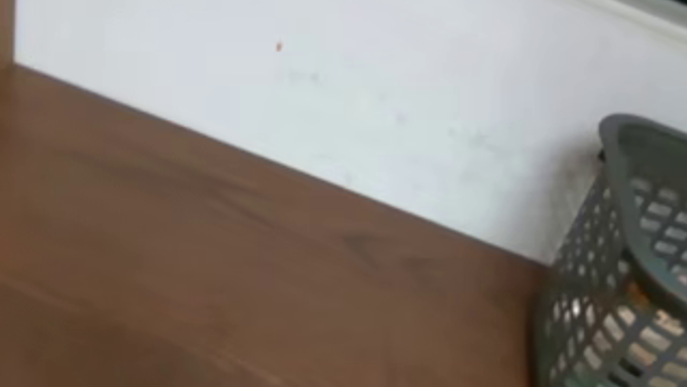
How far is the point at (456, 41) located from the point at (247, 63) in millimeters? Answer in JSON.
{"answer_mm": 267}
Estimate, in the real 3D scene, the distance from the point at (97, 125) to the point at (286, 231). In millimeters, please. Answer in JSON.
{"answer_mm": 296}
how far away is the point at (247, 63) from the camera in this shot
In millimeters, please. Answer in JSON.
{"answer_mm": 902}
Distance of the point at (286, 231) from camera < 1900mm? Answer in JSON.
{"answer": true}
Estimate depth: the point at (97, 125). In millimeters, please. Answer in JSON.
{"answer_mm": 932}
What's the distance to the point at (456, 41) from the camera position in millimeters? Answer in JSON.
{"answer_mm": 827}
